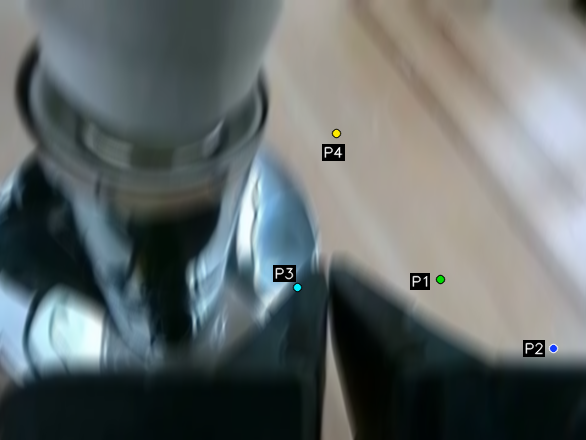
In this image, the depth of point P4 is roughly 18.4 cm.
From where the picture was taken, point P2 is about 15.4 cm away.
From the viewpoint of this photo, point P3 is 8.9 cm away.
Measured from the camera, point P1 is 15.8 cm away.
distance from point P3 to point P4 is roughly 11.1 cm
